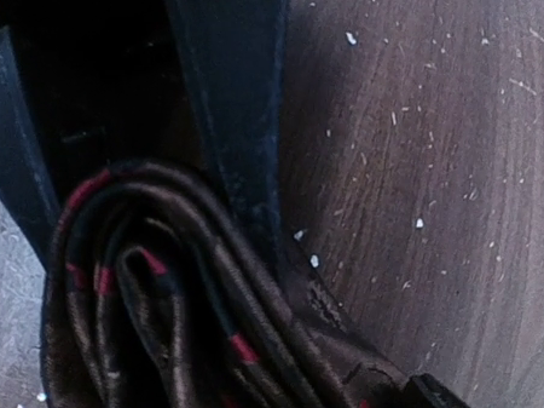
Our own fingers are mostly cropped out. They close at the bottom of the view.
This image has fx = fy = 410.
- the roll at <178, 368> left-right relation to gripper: left
